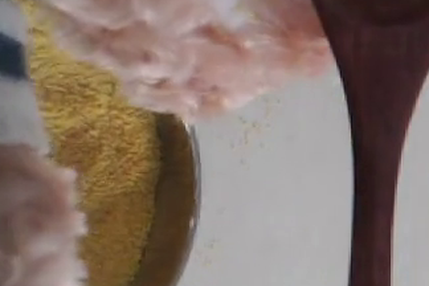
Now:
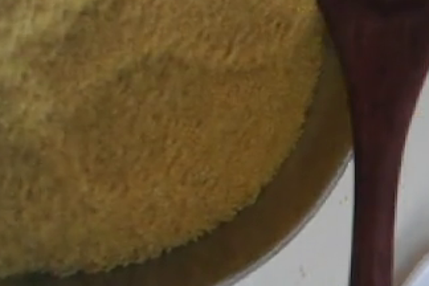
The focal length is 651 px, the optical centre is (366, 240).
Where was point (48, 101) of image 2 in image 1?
out of view
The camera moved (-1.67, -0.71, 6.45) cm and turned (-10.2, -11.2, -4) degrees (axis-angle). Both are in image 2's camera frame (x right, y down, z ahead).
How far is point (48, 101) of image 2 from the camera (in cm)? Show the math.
Same point in image 1: out of view, so can't triangulate
Estimated depth: about 14.6 cm
